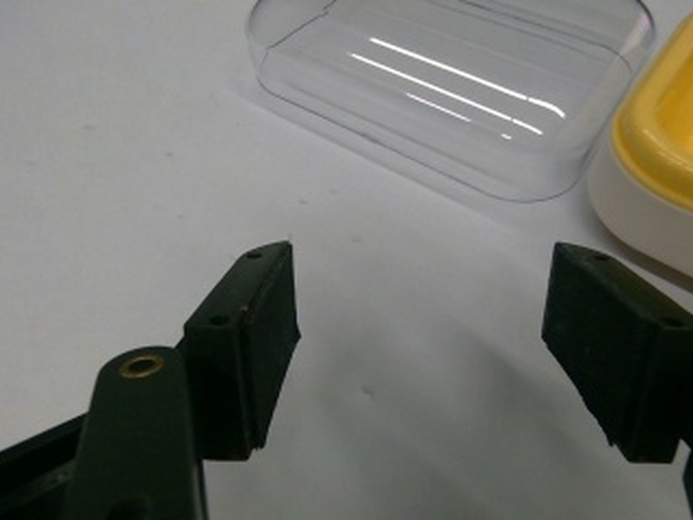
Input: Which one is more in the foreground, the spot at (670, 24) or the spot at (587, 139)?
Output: spot at (587, 139)
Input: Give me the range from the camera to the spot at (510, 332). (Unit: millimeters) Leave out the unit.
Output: 118
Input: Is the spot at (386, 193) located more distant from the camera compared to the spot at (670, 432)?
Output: Yes
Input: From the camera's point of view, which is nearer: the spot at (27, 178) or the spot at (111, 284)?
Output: spot at (111, 284)
